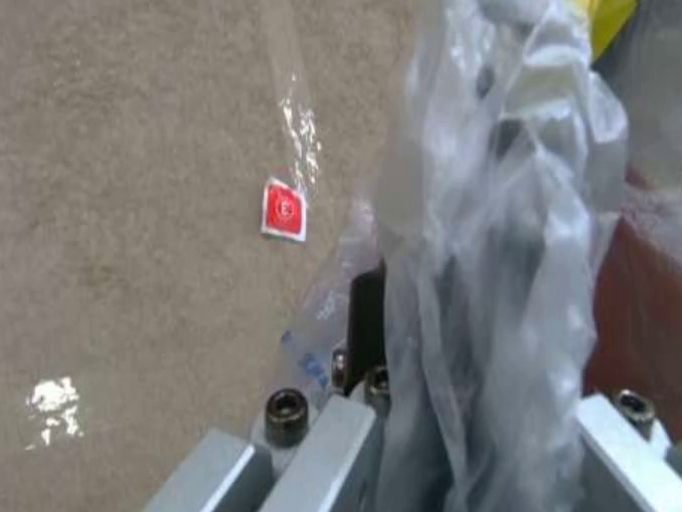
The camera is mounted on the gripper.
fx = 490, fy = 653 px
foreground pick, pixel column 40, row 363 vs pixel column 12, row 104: pixel column 40, row 363
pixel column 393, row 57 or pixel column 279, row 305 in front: pixel column 279, row 305
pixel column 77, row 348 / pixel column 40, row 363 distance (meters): 0.028
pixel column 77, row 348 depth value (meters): 0.441
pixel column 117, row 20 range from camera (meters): 0.571
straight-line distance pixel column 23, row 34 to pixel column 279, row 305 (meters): 0.341
